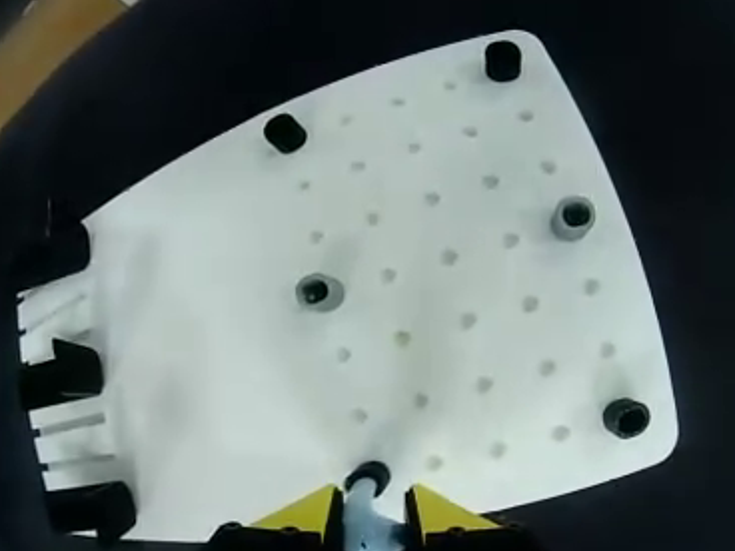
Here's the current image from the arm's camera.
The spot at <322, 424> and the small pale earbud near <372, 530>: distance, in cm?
~4.9 centimeters

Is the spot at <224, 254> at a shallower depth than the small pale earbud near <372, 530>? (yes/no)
no

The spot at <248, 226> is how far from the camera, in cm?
Roughly 15.1 centimeters from the viewpoint.

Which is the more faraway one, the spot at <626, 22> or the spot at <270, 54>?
The spot at <270, 54> is further away.

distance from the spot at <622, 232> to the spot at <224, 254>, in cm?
My estimate is 13.8 centimeters.

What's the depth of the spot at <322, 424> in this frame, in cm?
It's 13.1 centimeters away.

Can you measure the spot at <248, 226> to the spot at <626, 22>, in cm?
They're about 17.7 centimeters apart.

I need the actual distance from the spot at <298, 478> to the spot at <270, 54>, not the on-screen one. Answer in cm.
17.6 centimeters

